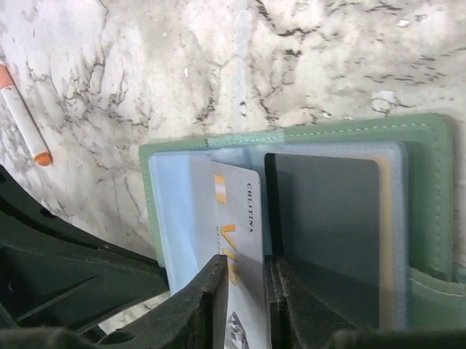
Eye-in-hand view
The gap between the jaw tips and the pale VIP card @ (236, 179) is about 3.2 centimeters.
